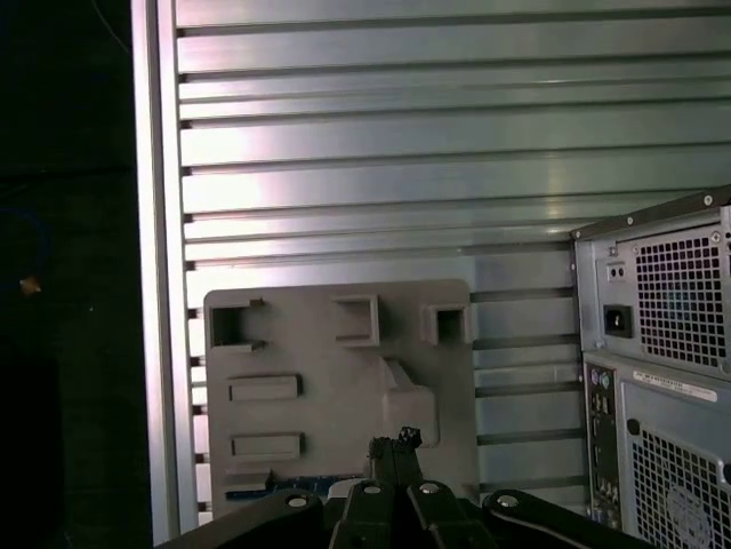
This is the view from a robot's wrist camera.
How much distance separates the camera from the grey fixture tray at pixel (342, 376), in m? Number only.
0.369
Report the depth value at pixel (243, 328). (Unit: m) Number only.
0.369
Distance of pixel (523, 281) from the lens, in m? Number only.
0.381
